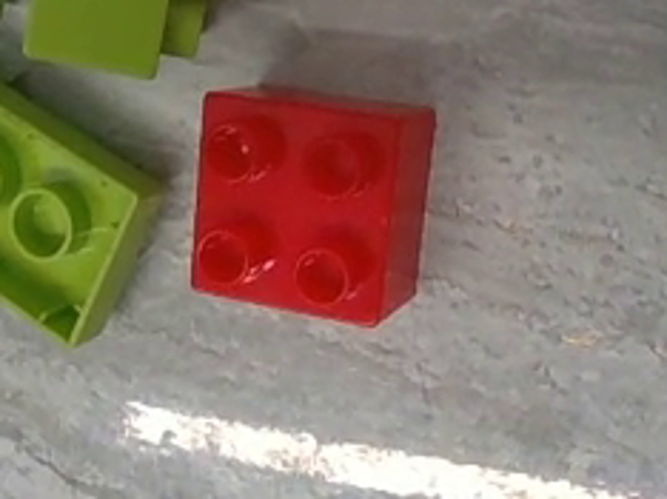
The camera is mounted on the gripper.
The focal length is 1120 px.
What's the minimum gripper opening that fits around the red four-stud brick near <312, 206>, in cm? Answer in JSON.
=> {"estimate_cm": 3.5}
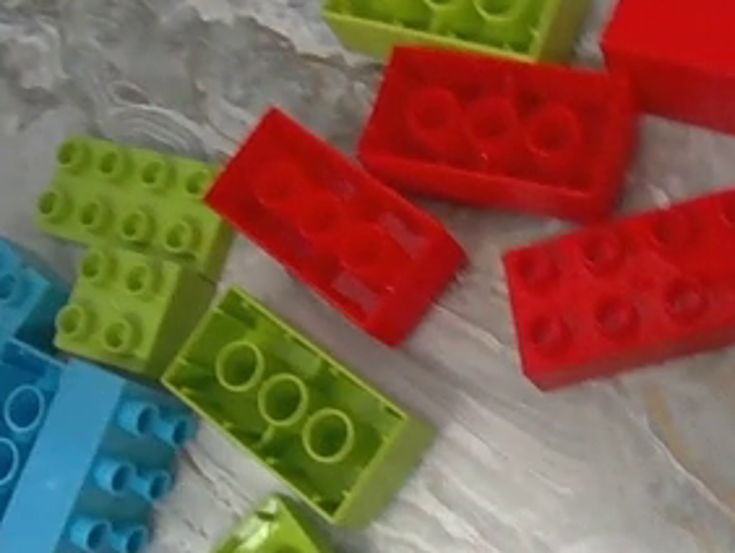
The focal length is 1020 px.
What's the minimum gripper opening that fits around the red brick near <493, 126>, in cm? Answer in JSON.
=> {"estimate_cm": 3.6}
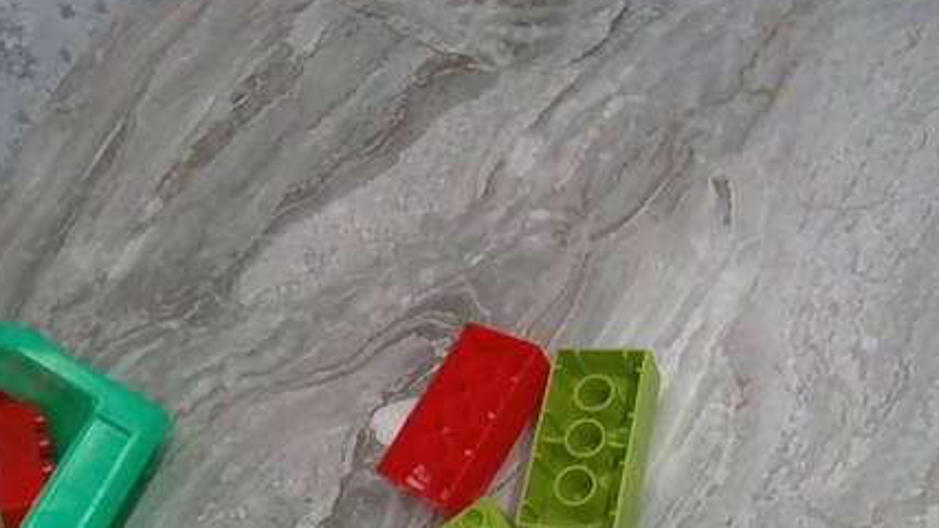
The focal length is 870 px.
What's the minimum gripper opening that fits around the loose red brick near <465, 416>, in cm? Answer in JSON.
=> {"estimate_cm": 3.7}
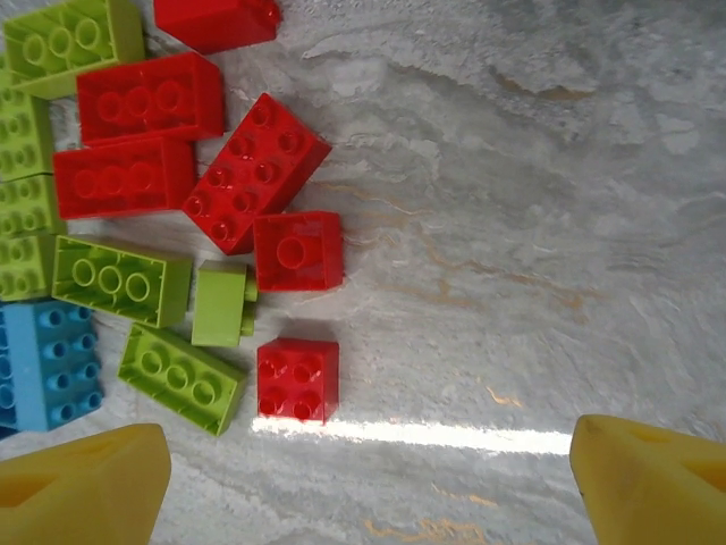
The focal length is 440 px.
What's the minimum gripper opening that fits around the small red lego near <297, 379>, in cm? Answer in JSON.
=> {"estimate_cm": 3.5}
